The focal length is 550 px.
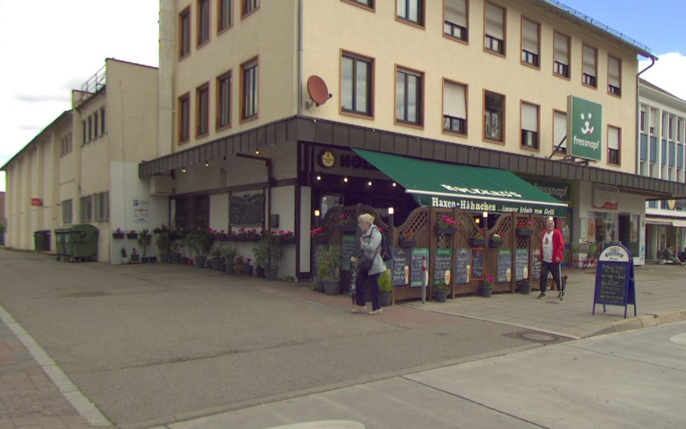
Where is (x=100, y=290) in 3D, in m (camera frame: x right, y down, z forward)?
(-5.37, 1.65, 12.69)

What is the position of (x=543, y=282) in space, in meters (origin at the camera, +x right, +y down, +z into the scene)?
(4.53, 1.47, 12.18)

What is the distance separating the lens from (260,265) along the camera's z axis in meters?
15.1

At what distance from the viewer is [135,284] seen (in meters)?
13.7

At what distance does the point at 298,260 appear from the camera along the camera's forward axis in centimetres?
1397

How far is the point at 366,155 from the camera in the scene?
12.5m

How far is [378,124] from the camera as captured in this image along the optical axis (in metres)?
16.1

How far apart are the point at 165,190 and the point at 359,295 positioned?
44.0ft

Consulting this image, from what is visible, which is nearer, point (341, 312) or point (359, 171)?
point (341, 312)

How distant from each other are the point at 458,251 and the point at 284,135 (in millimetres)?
4520

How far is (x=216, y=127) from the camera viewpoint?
60.5 ft

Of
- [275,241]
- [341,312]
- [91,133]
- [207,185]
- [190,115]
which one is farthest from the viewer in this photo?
[91,133]

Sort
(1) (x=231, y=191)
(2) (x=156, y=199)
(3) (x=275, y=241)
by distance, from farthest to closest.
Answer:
(2) (x=156, y=199), (1) (x=231, y=191), (3) (x=275, y=241)

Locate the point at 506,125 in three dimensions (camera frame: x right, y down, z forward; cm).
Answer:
(582, -303, 1951)

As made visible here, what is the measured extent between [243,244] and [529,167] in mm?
8968

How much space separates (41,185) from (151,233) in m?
16.1

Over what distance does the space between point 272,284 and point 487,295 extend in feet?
16.2

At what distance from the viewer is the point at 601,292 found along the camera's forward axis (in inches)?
374

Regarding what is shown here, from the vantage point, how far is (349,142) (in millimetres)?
12819

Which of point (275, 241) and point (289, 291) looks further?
point (275, 241)

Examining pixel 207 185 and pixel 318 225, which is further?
pixel 207 185

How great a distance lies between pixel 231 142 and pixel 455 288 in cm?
685

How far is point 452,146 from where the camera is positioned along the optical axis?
1477cm
